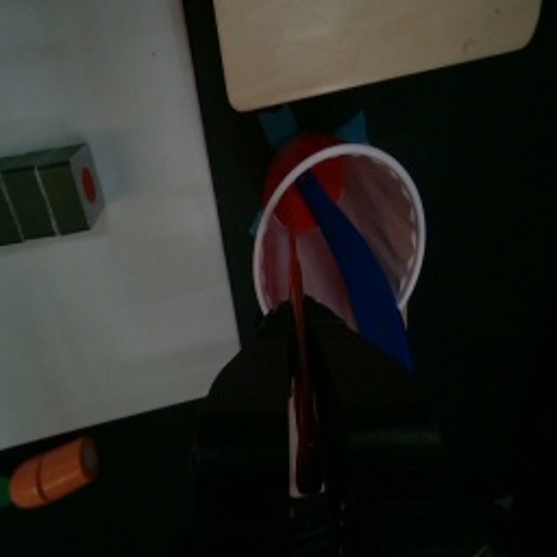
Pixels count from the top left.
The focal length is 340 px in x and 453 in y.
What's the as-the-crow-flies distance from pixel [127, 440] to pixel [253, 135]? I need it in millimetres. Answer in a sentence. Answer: The straight-line distance between pixel [127, 440] and pixel [253, 135] is 276 mm.
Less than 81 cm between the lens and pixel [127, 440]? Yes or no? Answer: Yes
